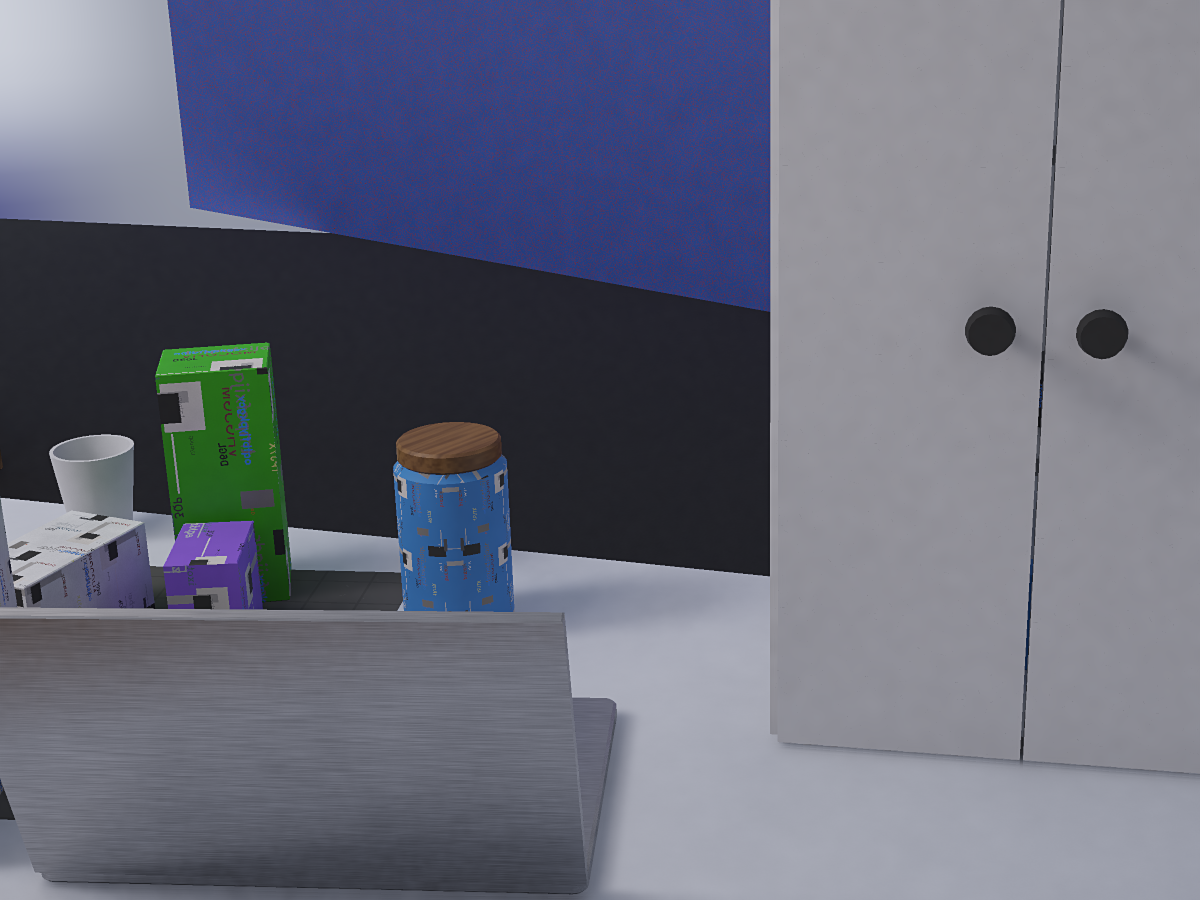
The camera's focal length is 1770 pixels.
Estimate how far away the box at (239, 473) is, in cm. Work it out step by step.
True span: about 8.3 cm
Edge pixels: (168, 480), (281, 469)
Span in the image = sqrt((281 - 168)^2 + (480 - 469)^2) = 114 px
Distance = focal length * true span / span in the image = 1770 * 8.3 / 114 = 128.9 cm
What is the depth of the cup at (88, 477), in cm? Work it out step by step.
True span: about 6.0 cm
Edge pixels: (56, 477), (132, 477)
Span in the image = 132 - 56 = 76 px
Distance = focal length * true span / span in the image = 1770 * 6.0 / 76 = 139.7 cm
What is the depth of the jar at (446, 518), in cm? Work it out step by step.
True span: about 8.0 cm
Edge pixels: (397, 521), (509, 515)
Span in the image = sqrt((509 - 397)^2 + (521 - 515)^2) = 112 px
Distance = focal length * true span / span in the image = 1770 * 8.0 / 112 = 126.4 cm
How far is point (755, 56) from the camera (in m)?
4.82
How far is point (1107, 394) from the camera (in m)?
1.00
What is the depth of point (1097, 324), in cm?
96.1
